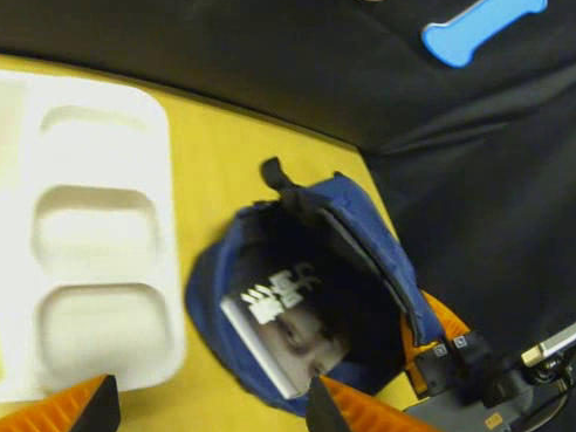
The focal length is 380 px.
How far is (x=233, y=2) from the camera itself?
37.4 centimetres

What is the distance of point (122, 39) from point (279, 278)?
15.92 inches

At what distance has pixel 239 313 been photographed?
42.6 centimetres

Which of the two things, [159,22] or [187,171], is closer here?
[159,22]

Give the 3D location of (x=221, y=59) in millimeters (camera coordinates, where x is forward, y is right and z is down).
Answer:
(471, -82, -247)

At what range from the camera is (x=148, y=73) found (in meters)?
0.464

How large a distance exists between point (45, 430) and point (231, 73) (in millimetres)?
526

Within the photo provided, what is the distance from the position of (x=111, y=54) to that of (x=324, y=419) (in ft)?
1.616

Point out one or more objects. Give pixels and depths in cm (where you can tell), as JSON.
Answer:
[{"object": "blue schoolbag", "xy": [223, 299]}, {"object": "photo cover", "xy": [286, 333], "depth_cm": 44.8}]

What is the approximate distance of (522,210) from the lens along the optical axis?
669mm

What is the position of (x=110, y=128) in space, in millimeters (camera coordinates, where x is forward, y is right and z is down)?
(250, -129, -77)

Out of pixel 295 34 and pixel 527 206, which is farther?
pixel 527 206

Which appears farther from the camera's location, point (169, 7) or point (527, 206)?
point (527, 206)

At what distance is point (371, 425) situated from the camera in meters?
0.105

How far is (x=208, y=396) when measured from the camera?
1.229ft

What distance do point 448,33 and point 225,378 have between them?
0.616m

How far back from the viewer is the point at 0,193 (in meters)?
0.287

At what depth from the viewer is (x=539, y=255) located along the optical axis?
76.6 centimetres
